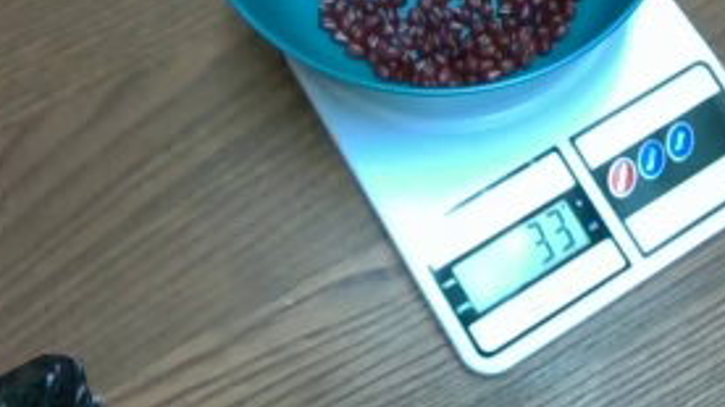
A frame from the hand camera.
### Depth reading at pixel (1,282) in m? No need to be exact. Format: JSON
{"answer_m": 0.37}

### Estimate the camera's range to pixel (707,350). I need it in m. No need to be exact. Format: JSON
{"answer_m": 0.33}

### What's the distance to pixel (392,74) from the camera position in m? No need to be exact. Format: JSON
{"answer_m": 0.33}

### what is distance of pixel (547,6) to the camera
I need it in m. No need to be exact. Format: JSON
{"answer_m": 0.33}

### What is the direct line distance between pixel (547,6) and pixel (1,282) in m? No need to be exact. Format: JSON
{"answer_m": 0.24}

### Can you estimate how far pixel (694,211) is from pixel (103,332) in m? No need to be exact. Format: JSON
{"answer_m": 0.24}

